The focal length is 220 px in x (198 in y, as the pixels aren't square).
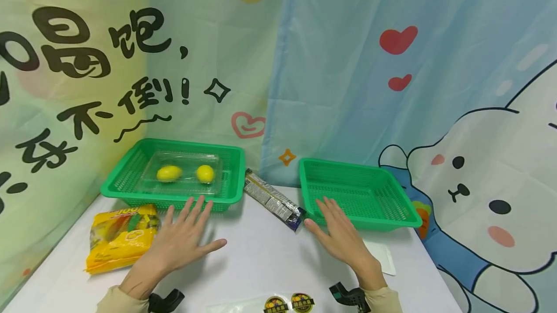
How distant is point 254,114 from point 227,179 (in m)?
0.265

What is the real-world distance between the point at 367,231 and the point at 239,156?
51.3 centimetres

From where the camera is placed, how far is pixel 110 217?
1.641ft

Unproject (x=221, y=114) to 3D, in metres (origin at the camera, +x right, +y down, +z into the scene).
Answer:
(-0.175, -0.145, 0.657)

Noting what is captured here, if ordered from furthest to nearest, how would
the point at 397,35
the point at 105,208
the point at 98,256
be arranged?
the point at 105,208, the point at 397,35, the point at 98,256

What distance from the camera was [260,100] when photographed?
634mm

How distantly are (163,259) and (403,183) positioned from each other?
735mm

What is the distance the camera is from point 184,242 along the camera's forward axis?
40.7cm

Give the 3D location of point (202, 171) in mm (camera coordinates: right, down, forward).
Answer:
(-244, 54, 688)

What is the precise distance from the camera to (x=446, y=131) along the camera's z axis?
60.7 centimetres

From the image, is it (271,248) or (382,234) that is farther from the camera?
(382,234)

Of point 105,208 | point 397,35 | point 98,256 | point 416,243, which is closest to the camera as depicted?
point 98,256

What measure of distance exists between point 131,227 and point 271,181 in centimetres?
46.2

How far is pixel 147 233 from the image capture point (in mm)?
488

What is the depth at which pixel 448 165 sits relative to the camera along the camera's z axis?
0.646m

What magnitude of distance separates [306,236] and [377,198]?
33.5 centimetres

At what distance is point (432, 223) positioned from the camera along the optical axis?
0.695 m

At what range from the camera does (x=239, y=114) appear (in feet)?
2.152

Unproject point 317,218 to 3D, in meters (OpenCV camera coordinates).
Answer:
(0.105, 0.189, 0.594)

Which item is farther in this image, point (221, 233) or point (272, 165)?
point (272, 165)

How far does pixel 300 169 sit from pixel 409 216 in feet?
1.158

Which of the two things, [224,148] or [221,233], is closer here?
[221,233]

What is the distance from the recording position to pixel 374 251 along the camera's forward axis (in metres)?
0.641
